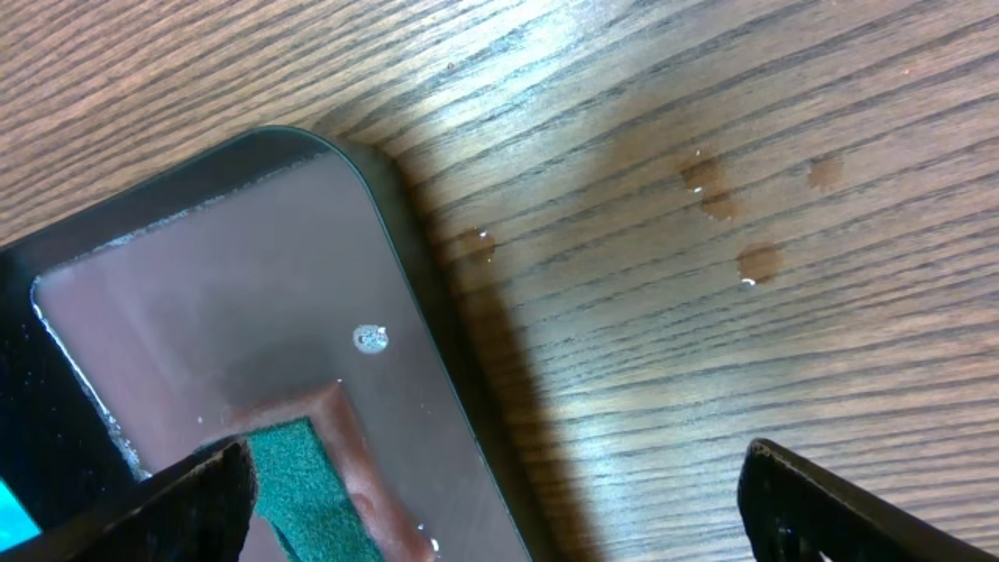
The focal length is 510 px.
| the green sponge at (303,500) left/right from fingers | Left: 0.076 m. |
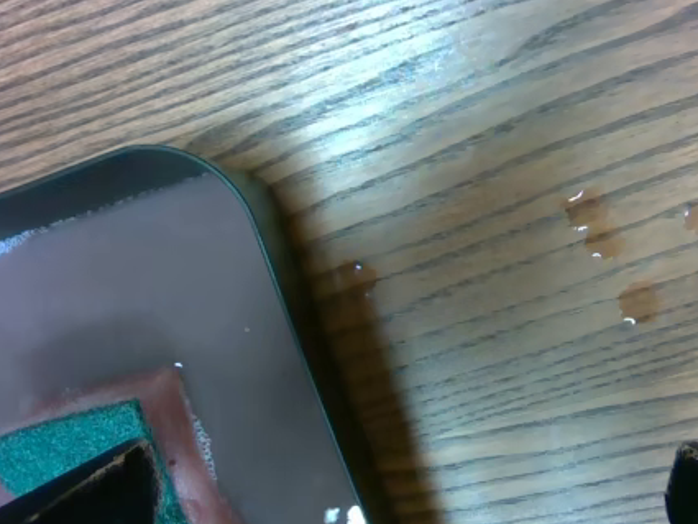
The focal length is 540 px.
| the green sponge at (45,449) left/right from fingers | Left: 0.121 m. |
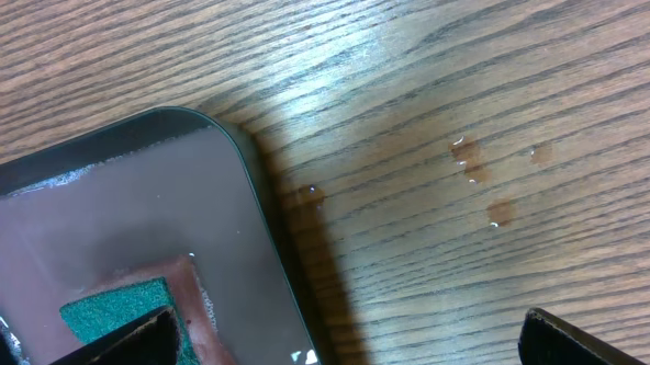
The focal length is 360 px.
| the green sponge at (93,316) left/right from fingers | Left: 0.122 m. |
